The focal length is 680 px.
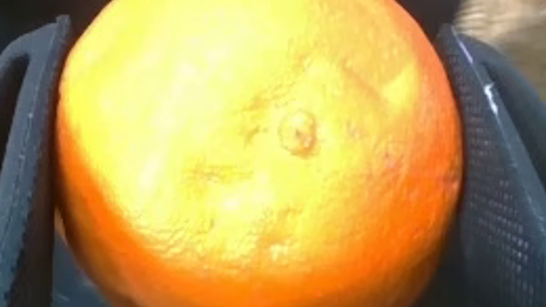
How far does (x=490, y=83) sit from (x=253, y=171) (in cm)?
4.5

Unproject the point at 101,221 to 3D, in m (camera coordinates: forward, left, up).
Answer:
(0.100, 0.025, -0.010)

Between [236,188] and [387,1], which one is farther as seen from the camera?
[387,1]

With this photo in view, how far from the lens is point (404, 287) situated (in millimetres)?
108

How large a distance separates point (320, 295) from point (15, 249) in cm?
4.2

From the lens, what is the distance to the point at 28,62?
115 millimetres

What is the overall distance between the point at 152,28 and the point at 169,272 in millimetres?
37

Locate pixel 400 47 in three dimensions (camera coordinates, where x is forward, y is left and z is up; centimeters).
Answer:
(11.0, -2.0, 1.7)

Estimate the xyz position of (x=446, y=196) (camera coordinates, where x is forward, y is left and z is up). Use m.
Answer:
(0.111, -0.027, -0.006)

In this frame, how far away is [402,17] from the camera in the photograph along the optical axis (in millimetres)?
116

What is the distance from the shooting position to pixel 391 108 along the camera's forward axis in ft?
0.342

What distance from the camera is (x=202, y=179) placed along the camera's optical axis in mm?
96

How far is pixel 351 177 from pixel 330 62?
17 mm

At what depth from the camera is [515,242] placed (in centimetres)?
10.1

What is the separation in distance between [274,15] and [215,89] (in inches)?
0.60

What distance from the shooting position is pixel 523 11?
173 millimetres

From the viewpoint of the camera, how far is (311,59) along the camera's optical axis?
10.2 cm

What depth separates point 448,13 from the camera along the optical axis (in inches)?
8.96
